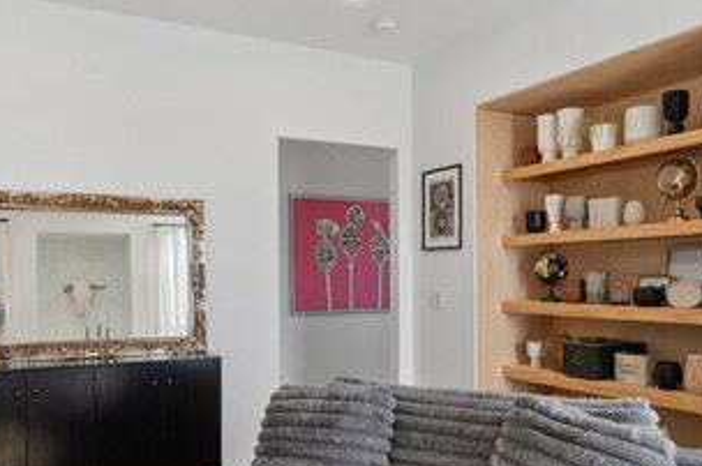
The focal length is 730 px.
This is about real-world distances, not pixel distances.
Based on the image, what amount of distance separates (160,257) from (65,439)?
1.13 metres

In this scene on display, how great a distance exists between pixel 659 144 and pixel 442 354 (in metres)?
1.95

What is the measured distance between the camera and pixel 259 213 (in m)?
4.56

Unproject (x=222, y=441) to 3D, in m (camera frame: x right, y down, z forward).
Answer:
(-0.76, 1.25, 4.29)

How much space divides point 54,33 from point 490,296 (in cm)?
285

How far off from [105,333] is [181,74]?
156 cm

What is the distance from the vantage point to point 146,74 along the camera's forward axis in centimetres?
430

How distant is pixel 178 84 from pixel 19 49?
33.1 inches

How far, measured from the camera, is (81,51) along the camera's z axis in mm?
4123

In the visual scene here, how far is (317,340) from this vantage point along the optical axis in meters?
5.94

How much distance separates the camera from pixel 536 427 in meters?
1.86

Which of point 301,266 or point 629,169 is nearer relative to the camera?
point 629,169

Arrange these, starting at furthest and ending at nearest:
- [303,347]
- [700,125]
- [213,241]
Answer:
1. [303,347]
2. [213,241]
3. [700,125]

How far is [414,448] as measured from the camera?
2.25 meters

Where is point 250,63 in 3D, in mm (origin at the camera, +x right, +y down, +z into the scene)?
(-609, -1028, 4606)

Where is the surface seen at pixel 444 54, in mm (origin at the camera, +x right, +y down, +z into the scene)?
(602, -1127, 4731)

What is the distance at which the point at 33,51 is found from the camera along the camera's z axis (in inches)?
158

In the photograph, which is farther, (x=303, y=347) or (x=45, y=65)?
(x=303, y=347)

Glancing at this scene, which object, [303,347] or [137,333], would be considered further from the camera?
[303,347]

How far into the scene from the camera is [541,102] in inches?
172

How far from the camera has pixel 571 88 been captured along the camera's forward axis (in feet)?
13.3

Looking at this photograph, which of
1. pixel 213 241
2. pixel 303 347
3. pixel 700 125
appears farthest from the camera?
pixel 303 347

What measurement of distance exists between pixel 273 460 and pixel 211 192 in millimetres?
2412
